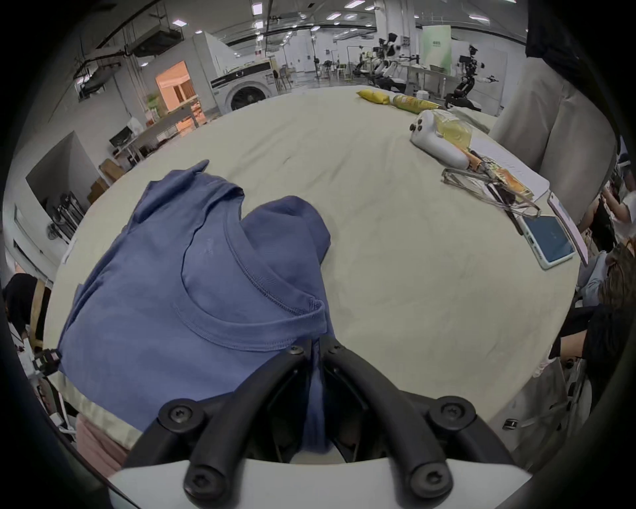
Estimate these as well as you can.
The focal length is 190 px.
Prompt: How long would a straight line from the surface at (413, 355) to the surface at (167, 284) be?
Response: Around 29.7cm, point to point.

Prompt: Give me the depth of the surface at (201, 321).
Response: 17.7cm or so.

Prompt: Tell me the distance from the viewpoint to the surface at (413, 355).
Response: Roughly 10.8cm from the viewpoint.

Prompt: Between the surface at (167, 284) and the surface at (167, 336), which is further from where the shot was taken?
Response: The surface at (167, 284) is the farther one.

Prompt: Any idea how far the surface at (167, 336) is from the surface at (267, 314)?
Response: Somewhere around 14.5cm.

Prompt: distance from camera to the surface at (280, 269)?
Response: The depth is 19.1cm.

Prompt: distance from camera to the surface at (267, 314)?
Response: It's 17.5cm away.

